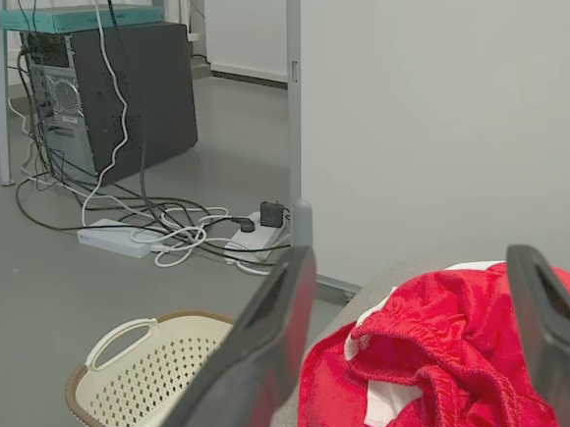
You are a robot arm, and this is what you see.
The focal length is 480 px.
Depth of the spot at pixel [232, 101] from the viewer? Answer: 119.1 inches.
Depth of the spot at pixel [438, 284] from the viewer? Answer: 12.5 inches.
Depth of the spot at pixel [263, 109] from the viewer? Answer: 112.5 inches.
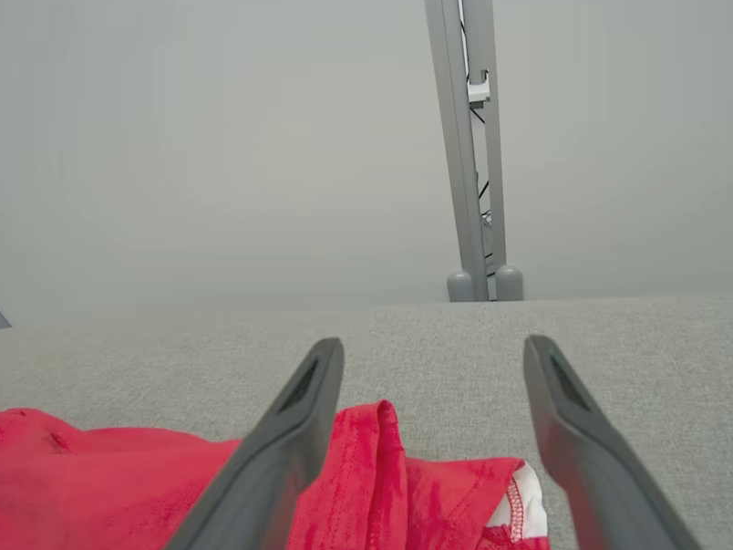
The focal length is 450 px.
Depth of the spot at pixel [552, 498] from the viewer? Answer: 7.8 inches.
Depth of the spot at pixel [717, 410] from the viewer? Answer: 8.7 inches.
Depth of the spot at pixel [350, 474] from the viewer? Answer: 7.5 inches.
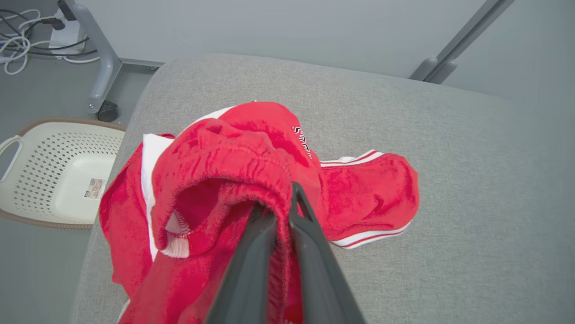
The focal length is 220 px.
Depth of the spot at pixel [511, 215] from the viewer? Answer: 11.3 inches.
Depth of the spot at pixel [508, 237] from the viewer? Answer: 10.7 inches.
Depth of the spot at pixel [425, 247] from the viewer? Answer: 9.9 inches.
